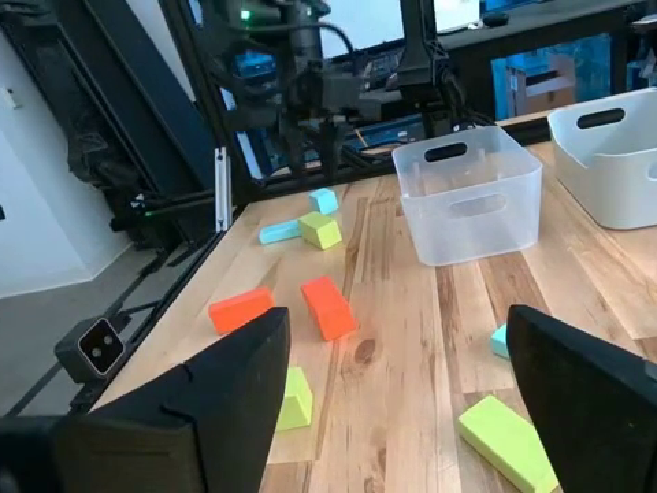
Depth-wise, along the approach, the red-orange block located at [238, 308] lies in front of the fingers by 0.294 meters.
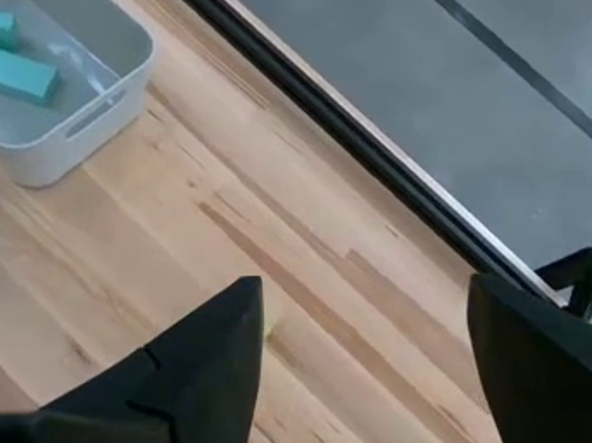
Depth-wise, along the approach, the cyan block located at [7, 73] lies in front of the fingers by 0.351 meters.
